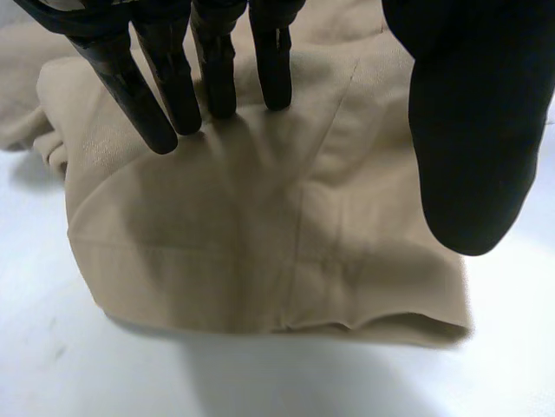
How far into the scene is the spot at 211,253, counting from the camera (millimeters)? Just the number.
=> 181
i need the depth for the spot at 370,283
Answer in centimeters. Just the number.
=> 16.3
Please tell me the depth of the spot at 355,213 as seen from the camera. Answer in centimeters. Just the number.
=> 16.3
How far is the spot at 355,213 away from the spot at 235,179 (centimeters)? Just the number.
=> 6.2
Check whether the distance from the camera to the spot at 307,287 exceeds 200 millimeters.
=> No.
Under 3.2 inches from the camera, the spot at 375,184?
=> No.
